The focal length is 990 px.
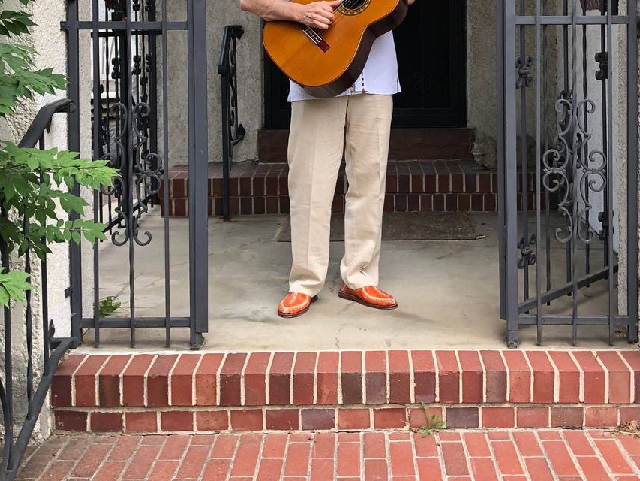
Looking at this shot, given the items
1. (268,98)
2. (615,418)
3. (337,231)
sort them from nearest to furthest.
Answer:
(615,418) → (337,231) → (268,98)

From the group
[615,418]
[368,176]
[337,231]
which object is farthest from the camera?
[337,231]

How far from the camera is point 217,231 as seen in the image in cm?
555

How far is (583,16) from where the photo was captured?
3423mm

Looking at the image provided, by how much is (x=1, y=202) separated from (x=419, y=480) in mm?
1479

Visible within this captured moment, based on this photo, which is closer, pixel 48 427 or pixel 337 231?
pixel 48 427

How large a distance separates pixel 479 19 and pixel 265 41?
305 centimetres

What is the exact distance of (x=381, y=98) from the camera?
3.95m

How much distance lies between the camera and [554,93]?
633cm

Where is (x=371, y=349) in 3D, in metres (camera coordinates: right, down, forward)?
(0.18, 0.39, 3.56)

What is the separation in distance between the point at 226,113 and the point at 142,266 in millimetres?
1442

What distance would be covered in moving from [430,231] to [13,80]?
3091 mm

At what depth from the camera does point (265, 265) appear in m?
4.75

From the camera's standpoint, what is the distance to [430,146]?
6.51 m

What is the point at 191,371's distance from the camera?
339cm

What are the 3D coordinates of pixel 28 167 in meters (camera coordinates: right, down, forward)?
(-0.80, -0.20, 2.73)

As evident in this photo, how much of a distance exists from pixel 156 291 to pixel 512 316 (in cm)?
163

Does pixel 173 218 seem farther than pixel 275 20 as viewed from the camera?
Yes

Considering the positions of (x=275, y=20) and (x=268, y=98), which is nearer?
(x=275, y=20)

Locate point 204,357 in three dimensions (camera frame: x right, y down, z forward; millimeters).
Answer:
(-410, 414, 3502)

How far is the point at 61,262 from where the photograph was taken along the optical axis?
3.55 m

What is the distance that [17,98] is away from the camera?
3.08 meters

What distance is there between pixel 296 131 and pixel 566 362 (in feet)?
4.67
